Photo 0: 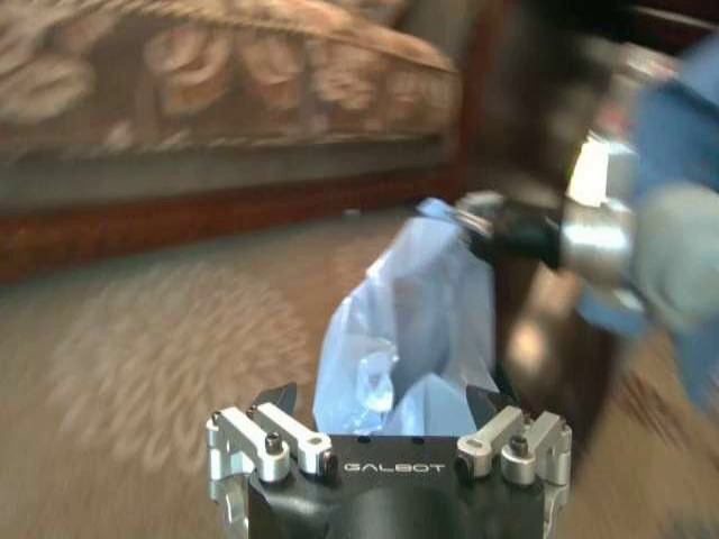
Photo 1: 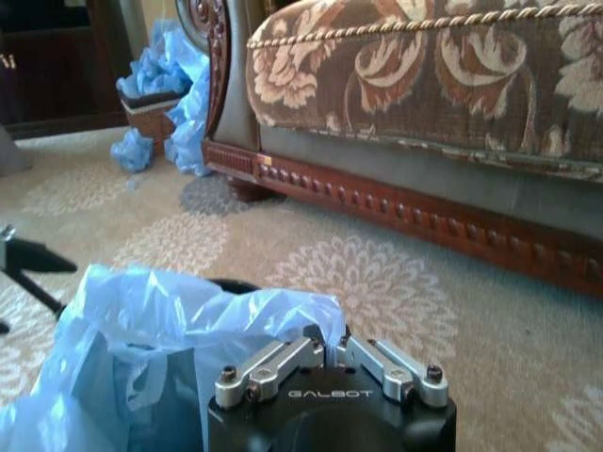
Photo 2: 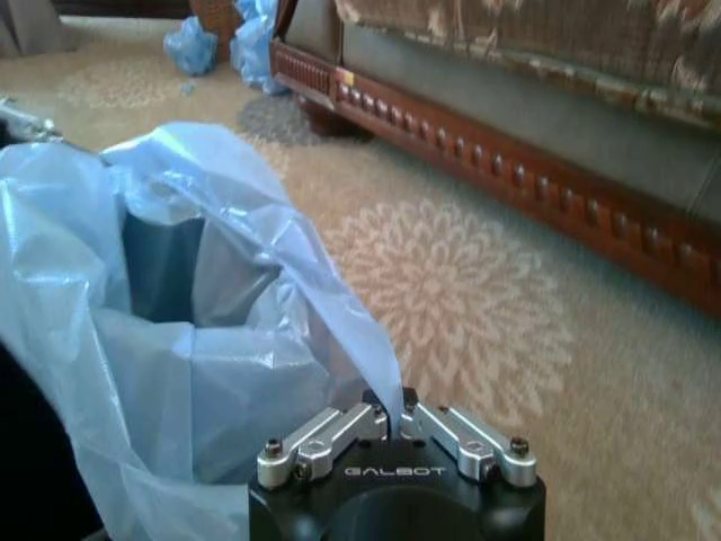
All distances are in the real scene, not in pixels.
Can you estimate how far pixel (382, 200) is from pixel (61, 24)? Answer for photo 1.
191.9 centimeters.

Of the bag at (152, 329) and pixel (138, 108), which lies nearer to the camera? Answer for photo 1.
The bag at (152, 329).

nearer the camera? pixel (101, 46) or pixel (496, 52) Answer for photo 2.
Pixel (496, 52).

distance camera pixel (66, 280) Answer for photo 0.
73.1 centimeters.

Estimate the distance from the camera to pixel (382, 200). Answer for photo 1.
75.8 centimeters.

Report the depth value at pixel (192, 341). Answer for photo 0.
71.2 centimeters.

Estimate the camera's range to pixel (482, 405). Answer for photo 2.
48.6 centimeters.

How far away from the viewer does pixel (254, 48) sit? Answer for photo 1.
74.5 centimeters.

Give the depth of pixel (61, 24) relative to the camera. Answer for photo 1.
165.4 centimeters.

